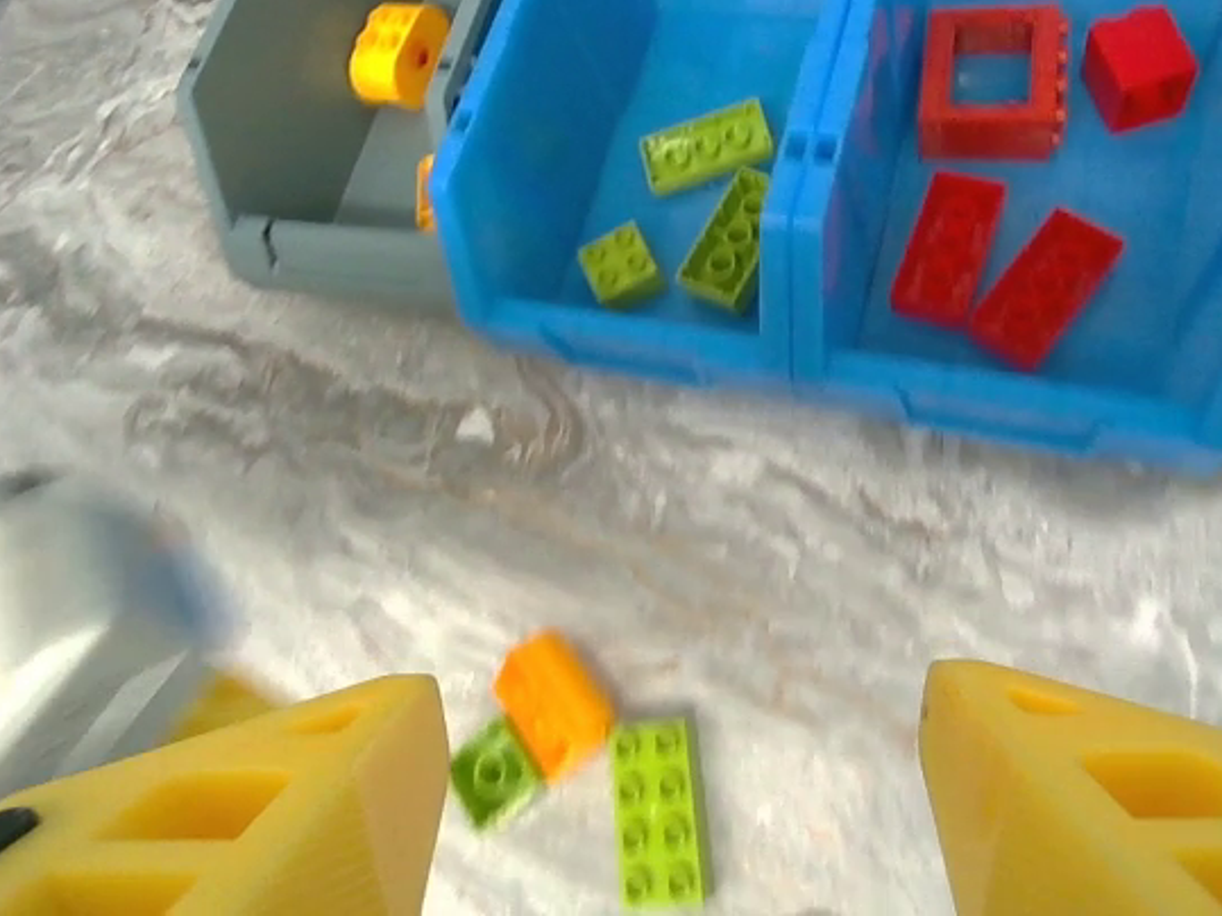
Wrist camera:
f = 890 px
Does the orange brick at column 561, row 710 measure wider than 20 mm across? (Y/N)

Y

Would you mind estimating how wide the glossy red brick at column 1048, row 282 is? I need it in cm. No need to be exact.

roughly 3 cm

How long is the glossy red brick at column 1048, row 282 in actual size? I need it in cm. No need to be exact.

I make the glossy red brick at column 1048, row 282 about 7 cm.

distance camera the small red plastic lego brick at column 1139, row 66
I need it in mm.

Depth: 374 mm.

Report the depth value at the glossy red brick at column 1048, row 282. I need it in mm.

361 mm.

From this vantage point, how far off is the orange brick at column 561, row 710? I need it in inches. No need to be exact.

I'd estimate 13 in.

